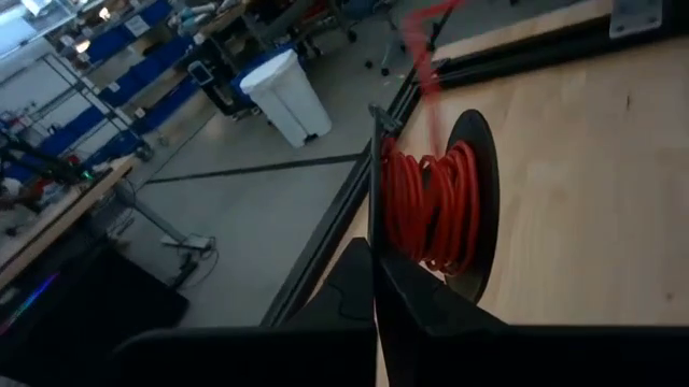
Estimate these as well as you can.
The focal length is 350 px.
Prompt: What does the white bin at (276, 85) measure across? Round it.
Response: About 0.4 m across.

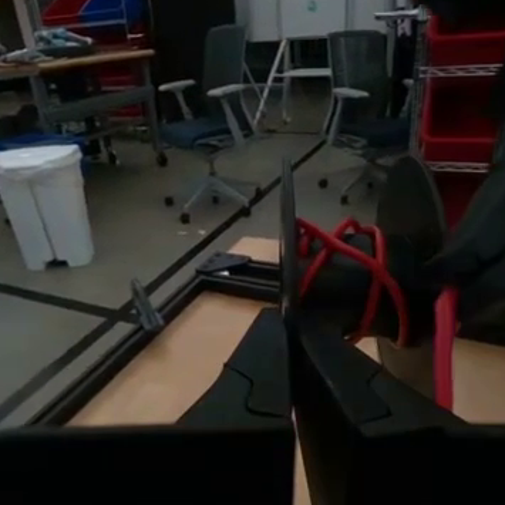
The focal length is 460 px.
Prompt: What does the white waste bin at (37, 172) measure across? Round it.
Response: About 0.4 m across.

